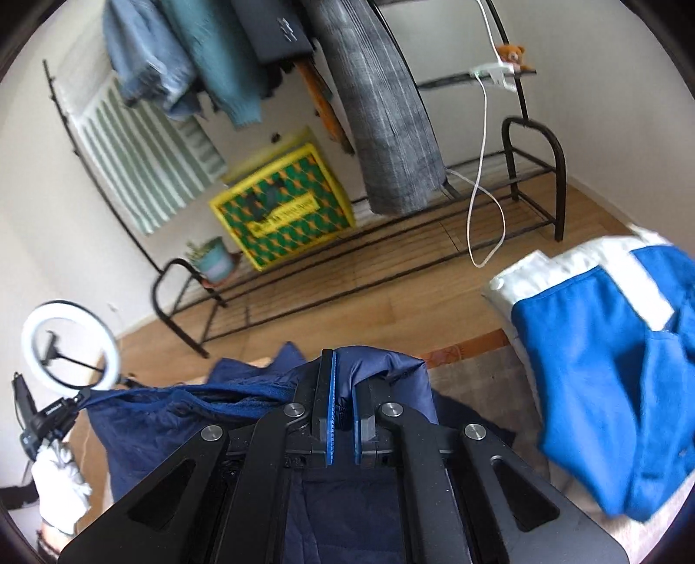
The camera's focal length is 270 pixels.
**Question:** Find the yellow crate. Give the pixel, then the depth in centimeters.
**Answer:** [282, 213], 66.8 cm

**Question:** i need the depth for point [210, 139]
(in centimeters)
**Answer:** 60.3 cm

**Question:** For this image, is the camera closer to point [226, 322] or not, when compared with point [397, 77]? True or false?
**Answer:** false

